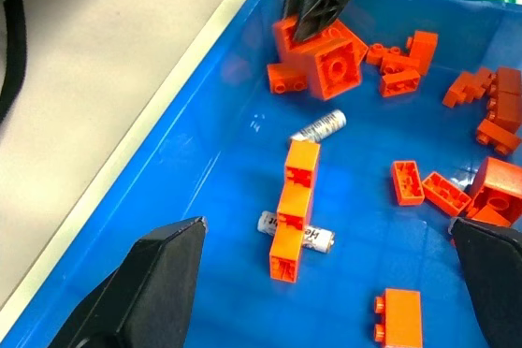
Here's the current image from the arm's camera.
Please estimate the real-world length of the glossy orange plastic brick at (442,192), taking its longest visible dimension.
1.2 inches.

